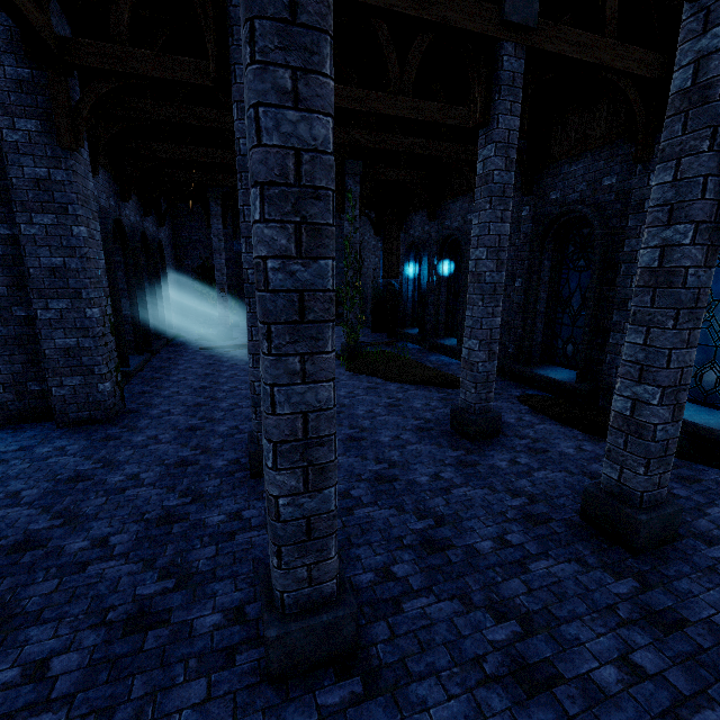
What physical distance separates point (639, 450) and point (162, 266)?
17999 millimetres

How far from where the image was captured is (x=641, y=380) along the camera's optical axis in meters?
3.92

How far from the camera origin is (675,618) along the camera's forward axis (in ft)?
10.9

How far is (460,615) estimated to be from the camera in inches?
131

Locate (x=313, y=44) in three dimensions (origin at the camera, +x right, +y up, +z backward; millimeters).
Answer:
(-261, 1762, -2010)

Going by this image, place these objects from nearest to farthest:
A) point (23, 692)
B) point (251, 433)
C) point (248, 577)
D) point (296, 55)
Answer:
point (296, 55), point (23, 692), point (248, 577), point (251, 433)

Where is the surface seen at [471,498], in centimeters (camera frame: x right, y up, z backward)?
(159, -197, -511)

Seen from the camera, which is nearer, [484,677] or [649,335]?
[484,677]

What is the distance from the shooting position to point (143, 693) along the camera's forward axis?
270 cm

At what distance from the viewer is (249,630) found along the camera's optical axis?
319 centimetres

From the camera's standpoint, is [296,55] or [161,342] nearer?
[296,55]

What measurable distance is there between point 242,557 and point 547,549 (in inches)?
137

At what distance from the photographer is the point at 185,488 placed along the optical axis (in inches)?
209

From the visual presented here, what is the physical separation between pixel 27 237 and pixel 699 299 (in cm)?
1010

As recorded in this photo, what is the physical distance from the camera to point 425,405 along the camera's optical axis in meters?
8.85

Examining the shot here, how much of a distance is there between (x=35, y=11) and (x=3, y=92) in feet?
5.15

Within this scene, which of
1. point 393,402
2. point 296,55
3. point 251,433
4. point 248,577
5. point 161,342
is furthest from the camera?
point 161,342

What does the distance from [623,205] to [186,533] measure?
389 inches

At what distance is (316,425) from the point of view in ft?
8.27

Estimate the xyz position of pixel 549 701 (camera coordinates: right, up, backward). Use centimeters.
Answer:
(140, -253, -266)

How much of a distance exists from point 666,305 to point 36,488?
27.6 ft

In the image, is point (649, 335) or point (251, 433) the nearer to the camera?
point (649, 335)

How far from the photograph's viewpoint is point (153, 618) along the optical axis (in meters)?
3.30
